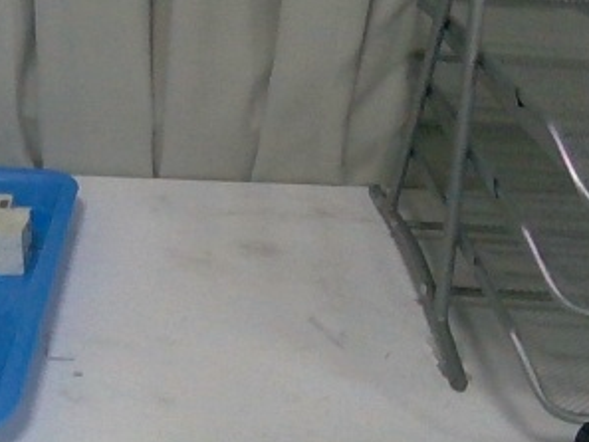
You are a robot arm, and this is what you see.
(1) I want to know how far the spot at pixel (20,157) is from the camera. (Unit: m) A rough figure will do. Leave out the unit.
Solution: 0.69
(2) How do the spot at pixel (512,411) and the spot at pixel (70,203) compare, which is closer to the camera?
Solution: spot at pixel (512,411)
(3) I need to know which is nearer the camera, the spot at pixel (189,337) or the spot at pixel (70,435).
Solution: spot at pixel (70,435)
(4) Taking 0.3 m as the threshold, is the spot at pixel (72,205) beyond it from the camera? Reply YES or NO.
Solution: YES
